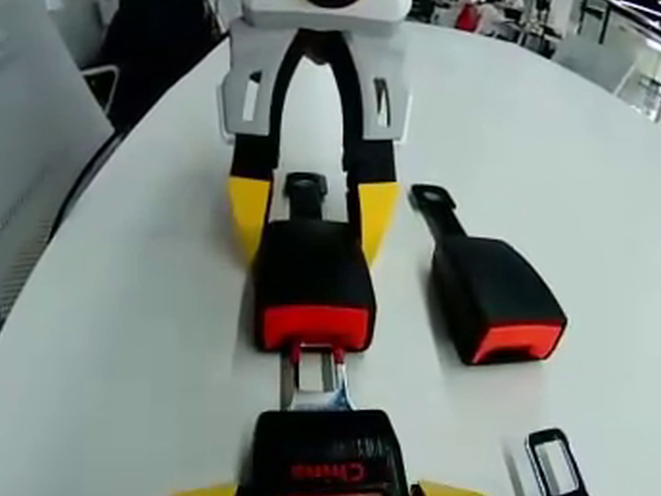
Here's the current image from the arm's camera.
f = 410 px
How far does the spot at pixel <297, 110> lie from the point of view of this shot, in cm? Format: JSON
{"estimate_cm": 44}
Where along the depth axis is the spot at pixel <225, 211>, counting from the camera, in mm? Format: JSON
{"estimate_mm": 271}
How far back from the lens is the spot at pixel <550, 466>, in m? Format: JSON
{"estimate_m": 0.13}
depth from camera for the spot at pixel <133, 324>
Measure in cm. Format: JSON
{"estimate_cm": 18}
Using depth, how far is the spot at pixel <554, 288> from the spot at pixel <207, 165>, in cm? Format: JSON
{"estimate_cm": 28}
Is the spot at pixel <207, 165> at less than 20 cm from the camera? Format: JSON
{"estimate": false}
